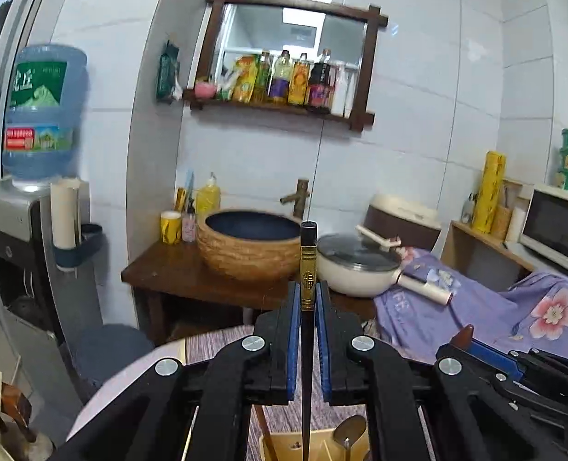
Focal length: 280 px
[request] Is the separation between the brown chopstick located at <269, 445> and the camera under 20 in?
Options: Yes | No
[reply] Yes
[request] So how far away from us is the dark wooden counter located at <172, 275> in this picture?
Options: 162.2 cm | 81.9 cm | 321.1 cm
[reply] 81.9 cm
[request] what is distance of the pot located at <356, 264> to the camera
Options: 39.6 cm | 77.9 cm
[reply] 77.9 cm
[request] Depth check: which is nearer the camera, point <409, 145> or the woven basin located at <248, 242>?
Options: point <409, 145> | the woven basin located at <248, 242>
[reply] the woven basin located at <248, 242>
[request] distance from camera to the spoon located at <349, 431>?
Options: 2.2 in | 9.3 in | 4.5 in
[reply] 9.3 in
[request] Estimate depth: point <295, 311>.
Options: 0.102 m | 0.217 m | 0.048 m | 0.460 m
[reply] 0.102 m
